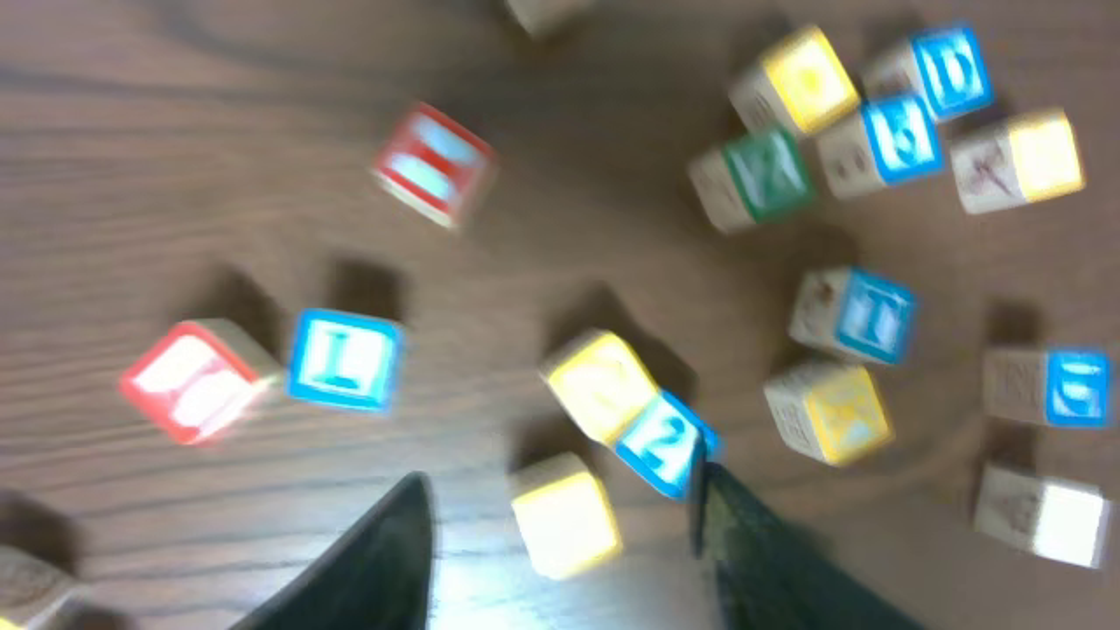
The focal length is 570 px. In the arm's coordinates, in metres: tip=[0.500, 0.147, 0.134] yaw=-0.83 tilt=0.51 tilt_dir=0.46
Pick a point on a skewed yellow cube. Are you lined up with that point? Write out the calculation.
Skewed yellow cube: pixel (562, 508)
Spot straight below the gripper: (502, 419)
Gap right in the image ≈ 0.020 m
Gap up in the image ≈ -0.027 m
Image right, in the arm's axes = (cos(yaw), sin(yaw)) = (cos(-0.83), sin(-0.83)) = (0.675, -0.738)
Image up, in the arm's axes = (-sin(yaw), cos(yaw)) = (0.738, 0.675)
Move = gap right × image right + gap up × image up = 0.020 × (0.675, -0.738) + (-0.027) × (0.738, 0.675) = (-0.006, -0.033) m
New position = tip + move = (0.500, 0.147) + (-0.006, -0.033) = (0.494, 0.114) m
Length of the move = √((-0.006)² + (-0.033)²) = 0.034 m
Lined up (within 0.02 m)? 0.034 ≥ 0.02, so no
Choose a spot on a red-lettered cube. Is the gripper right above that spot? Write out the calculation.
Red-lettered cube: pixel (200, 377)
Spot straight below the gripper: (502, 419)
Gap right in the image ≈ -0.100 m
Gap up in the image ≈ 0.018 m
Image right, in the arm's axes = (cos(yaw), sin(yaw)) = (cos(-0.83), sin(-0.83)) = (0.675, -0.738)
Image up, in the arm's axes = (-sin(yaw), cos(yaw)) = (0.738, 0.675)
Move = gap right × image right + gap up × image up = -0.100 × (0.675, -0.738) + 0.018 × (0.738, 0.675) = (-0.054, 0.086) m
New position = tip + move = (0.500, 0.147) + (-0.054, 0.086) = (0.446, 0.233) m
Length of the move = √((-0.054)² + 0.086²) = 0.102 m
Lined up (within 0.02 m)? 0.102 ≥ 0.02, so no
